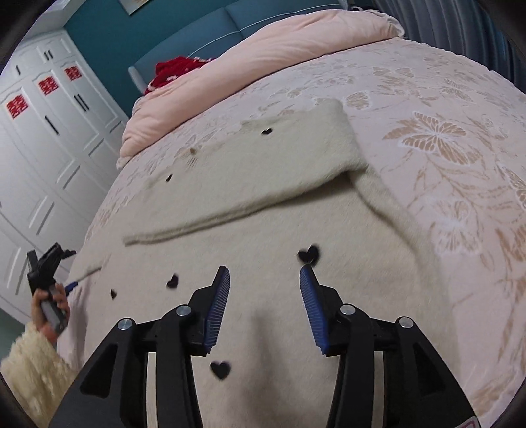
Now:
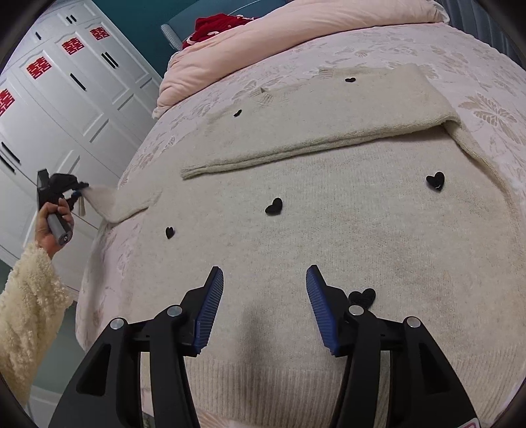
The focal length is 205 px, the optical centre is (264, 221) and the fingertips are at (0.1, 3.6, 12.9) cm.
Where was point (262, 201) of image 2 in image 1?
[167, 276]
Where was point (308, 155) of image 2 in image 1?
[204, 230]
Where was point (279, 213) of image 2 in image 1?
[175, 287]
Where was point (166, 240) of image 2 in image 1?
[111, 300]
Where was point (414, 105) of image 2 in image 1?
[312, 158]
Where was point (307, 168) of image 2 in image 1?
[200, 245]
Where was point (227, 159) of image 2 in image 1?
[148, 232]
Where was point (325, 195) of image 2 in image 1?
[206, 274]
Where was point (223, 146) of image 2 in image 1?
[151, 216]
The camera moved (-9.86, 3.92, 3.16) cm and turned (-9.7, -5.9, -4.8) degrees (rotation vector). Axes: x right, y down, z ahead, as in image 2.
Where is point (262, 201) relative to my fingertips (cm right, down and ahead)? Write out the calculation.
In image 1: (167, 276)
Lens distortion: too large to triangulate
Depth ≈ 21.5 cm
Right of the camera = (x − centre x) × depth ÷ focal length = (262 − 264) × 21.5 ÷ 205 = -0.2 cm
Down from the camera = (y − centre y) × depth ÷ focal length = (201 − 221) × 21.5 ÷ 205 = -2.1 cm
From the fingertips = (right, down, depth) − fingertips = (-0.2, -2.1, 21.5) − (0.1, 3.6, 12.9) = (-0.3, -5.7, 8.6) cm
Would the fingertips close on that exact spot? no
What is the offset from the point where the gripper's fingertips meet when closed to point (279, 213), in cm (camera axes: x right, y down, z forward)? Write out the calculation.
In image 1: (175, 287)
Lens distortion: too large to triangulate
Depth ≈ 19.8 cm
Right of the camera = (x − centre x) × depth ÷ focal length = (279 − 264) × 19.8 ÷ 205 = 1.4 cm
Down from the camera = (y − centre y) × depth ÷ focal length = (213 − 221) × 19.8 ÷ 205 = -0.8 cm
From the fingertips = (right, down, depth) − fingertips = (1.4, -0.8, 19.8) − (0.1, 3.6, 12.9) = (1.3, -4.4, 6.9) cm
Would the fingertips close on that exact spot? no
